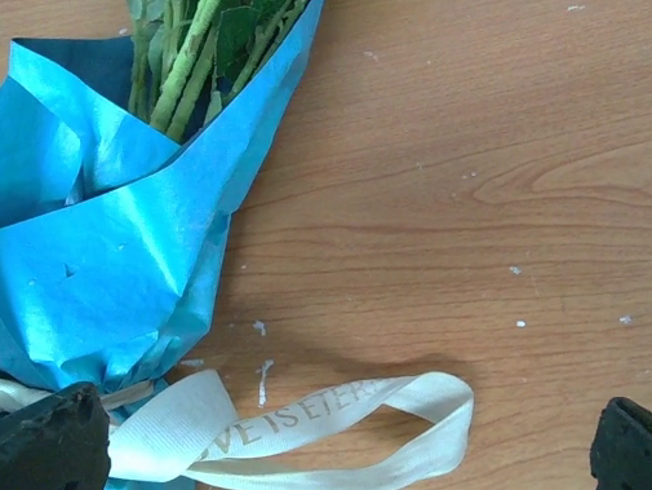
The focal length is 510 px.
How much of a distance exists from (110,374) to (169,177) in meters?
0.075

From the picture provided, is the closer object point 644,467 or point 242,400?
point 644,467

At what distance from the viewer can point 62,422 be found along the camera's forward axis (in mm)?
78

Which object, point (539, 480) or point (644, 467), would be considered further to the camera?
point (539, 480)

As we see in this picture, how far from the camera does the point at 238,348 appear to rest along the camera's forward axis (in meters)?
0.230

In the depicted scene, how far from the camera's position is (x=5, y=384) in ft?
0.569

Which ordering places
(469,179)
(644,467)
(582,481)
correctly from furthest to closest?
(469,179) → (582,481) → (644,467)

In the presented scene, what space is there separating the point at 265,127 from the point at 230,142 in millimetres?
48

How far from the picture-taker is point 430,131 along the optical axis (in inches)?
9.46

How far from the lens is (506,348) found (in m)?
0.210

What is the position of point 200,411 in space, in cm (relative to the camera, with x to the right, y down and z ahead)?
(-4.1, 5.5, 16.8)

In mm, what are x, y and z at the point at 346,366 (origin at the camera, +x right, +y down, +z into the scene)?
(9, 53, 220)

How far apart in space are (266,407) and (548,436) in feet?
0.385

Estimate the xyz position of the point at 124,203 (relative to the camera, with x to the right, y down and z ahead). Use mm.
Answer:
(-77, -16, 196)

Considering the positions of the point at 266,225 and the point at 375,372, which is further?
the point at 266,225

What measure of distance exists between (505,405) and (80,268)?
0.568 ft

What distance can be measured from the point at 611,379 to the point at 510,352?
0.041 meters

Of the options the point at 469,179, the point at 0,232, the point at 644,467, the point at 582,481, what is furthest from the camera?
the point at 469,179

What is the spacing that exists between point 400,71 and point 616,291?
5.63 inches

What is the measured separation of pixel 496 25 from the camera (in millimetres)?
248

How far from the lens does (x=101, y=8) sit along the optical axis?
0.292 metres

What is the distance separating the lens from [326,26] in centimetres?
26.4

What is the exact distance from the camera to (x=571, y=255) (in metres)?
0.215
